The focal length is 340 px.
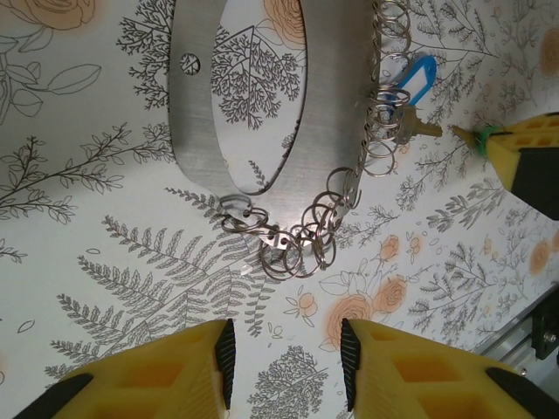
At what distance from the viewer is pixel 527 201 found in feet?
0.763

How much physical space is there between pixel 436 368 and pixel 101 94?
0.483 feet

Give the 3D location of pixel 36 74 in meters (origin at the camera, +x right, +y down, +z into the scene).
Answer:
(-0.091, -0.050, 0.125)

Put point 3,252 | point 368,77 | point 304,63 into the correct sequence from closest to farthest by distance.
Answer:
point 3,252
point 304,63
point 368,77

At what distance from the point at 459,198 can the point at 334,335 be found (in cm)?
14.7

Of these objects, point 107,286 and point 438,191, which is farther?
point 438,191

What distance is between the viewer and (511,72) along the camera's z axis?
271 millimetres

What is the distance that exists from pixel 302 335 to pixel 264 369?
0.031 meters

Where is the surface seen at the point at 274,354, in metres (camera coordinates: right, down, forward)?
(-0.005, 0.088, 0.206)

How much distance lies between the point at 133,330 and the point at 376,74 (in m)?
0.192

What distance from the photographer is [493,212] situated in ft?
0.975

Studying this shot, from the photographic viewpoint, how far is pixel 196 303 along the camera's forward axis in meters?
0.174

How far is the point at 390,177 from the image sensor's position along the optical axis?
8.90 inches

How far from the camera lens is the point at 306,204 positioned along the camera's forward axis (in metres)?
0.196

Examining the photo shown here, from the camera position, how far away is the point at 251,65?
16.5 centimetres

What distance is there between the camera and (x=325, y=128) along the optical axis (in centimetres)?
19.2

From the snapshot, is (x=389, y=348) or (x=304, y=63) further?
(x=304, y=63)

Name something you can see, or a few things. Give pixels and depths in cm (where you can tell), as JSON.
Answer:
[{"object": "green tag", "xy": [483, 140], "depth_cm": 26.6}, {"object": "keyring", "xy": [196, 122]}]
